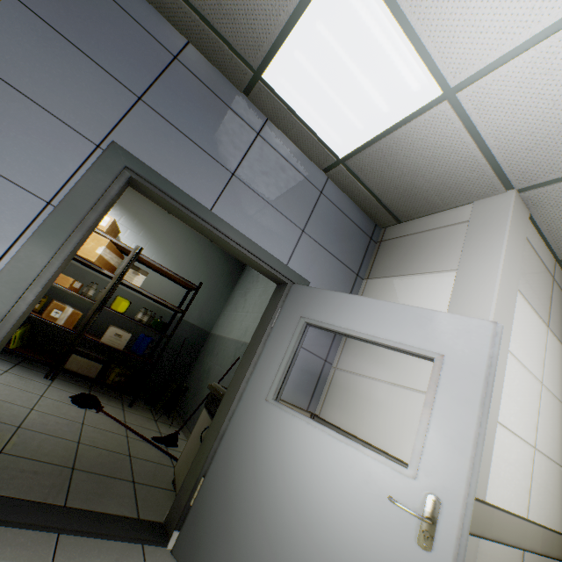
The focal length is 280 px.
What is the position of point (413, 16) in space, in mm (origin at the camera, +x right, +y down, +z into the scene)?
(733, -1469, 1560)

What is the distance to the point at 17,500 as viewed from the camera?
166 cm

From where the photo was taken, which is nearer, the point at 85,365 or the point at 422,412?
the point at 422,412

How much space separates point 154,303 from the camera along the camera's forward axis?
5.41 meters

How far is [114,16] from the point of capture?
1973mm

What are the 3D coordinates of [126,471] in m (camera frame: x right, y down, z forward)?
(-1.41, 1.74, 2.58)

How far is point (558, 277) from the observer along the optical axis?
267 cm

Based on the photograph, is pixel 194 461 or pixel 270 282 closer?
pixel 194 461

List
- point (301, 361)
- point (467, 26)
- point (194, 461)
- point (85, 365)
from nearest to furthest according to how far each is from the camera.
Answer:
point (467, 26) < point (194, 461) < point (301, 361) < point (85, 365)

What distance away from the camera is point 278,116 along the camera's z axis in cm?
251

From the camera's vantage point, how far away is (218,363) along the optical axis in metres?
4.79

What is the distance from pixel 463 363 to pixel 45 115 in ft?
9.48

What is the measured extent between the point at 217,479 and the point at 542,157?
10.2 feet

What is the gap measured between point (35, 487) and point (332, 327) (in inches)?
89.3

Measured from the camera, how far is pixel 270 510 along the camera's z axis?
167cm

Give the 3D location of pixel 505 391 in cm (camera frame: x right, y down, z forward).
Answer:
(154, 76, 193)

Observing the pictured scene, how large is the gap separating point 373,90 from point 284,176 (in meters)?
0.97

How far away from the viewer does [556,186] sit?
2.04 m

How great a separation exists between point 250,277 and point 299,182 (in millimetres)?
3319

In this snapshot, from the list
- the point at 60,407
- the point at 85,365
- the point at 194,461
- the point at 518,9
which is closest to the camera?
the point at 518,9

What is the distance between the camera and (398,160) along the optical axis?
2.39 metres

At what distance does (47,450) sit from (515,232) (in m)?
4.12

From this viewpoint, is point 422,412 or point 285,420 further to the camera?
point 285,420
